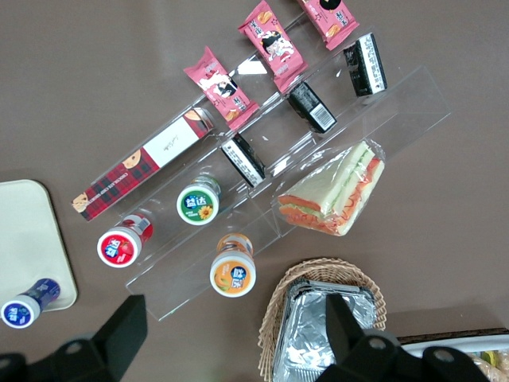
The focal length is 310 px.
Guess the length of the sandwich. A ruler laid along the sandwich would read about 5.7 inches.
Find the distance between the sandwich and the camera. From the lens, the sandwich is about 13.0 inches away.
